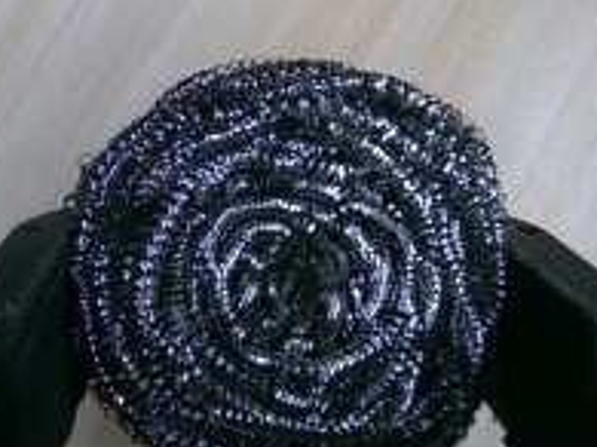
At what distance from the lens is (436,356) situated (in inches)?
3.28

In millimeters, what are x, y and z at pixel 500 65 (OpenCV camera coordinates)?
(43, -34, 150)

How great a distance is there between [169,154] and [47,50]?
73 mm

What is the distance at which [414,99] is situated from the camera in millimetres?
85

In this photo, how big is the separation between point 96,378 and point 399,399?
37 millimetres

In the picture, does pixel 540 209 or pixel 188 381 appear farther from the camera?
pixel 540 209

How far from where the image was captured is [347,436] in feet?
0.264

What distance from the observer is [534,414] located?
86 mm

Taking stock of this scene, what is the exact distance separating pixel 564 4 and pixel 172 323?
12.1 centimetres

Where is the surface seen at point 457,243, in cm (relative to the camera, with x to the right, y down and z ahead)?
(1.9, 0.2, 8.5)

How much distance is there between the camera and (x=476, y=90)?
148 mm

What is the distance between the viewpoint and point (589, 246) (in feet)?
0.480

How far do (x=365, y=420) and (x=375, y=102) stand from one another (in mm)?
39

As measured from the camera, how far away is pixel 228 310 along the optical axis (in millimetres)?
80

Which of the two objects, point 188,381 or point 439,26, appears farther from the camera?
point 439,26

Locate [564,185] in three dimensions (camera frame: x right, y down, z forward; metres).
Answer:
(0.055, -0.008, 0.148)

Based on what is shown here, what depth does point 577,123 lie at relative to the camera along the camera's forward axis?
150mm

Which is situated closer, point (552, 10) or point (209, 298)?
point (209, 298)

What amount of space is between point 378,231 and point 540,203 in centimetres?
7.6

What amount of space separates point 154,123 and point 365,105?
0.026m

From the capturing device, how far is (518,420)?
89mm
